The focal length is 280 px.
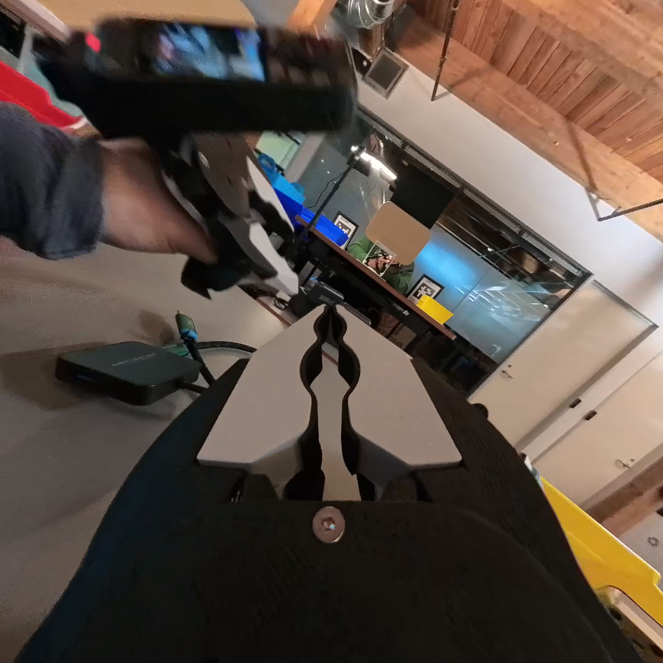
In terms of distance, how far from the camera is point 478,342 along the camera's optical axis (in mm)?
3783

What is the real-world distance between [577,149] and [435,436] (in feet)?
14.89

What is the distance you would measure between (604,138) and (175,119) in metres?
4.58

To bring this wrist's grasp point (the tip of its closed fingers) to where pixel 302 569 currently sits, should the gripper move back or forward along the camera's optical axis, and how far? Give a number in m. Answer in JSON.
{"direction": "back", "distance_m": 0.109}

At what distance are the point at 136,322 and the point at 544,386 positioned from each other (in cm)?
463.5

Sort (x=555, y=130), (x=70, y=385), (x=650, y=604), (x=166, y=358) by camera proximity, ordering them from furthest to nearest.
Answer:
(x=555, y=130)
(x=650, y=604)
(x=166, y=358)
(x=70, y=385)

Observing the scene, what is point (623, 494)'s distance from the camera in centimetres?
251.8

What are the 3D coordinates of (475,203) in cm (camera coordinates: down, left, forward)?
(-162.6, -183.2, 353.6)

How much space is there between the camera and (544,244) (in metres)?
3.45

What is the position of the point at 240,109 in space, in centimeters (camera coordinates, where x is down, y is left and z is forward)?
(-9.9, 4.1, 12.4)

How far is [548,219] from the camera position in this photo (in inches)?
131.50

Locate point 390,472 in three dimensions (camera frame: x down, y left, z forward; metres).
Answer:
(0.034, -0.014, 0.066)

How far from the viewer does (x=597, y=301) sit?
3.42 metres

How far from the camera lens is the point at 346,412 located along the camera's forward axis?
0.251 ft

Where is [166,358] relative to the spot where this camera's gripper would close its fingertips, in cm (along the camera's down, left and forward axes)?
(3.3, 12.0, 5.1)

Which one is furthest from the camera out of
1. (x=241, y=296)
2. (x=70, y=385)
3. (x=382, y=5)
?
(x=382, y=5)

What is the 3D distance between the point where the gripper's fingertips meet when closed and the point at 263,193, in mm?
130

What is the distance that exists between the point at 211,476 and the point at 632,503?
384.4cm

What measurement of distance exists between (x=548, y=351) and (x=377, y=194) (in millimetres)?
3051

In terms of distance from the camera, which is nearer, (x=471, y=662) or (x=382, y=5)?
(x=471, y=662)

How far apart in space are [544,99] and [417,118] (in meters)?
1.33

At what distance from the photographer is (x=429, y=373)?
0.295 feet

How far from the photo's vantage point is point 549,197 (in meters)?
3.29

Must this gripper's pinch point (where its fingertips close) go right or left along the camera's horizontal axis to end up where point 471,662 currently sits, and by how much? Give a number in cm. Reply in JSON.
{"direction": "right", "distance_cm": 1.9}

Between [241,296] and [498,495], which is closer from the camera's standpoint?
[498,495]

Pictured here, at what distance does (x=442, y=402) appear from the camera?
0.08 metres

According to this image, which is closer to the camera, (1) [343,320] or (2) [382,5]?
(1) [343,320]
